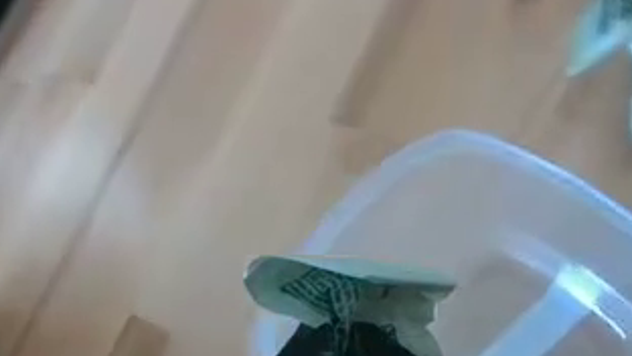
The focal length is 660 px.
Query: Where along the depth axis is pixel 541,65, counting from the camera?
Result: 22 cm.
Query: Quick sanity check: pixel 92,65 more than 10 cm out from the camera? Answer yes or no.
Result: Yes.
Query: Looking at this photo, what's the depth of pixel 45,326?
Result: 26 cm.
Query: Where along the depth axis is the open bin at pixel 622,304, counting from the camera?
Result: 18 cm.
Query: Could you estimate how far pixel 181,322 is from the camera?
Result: 24 cm.
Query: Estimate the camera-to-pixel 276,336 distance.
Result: 21 cm.
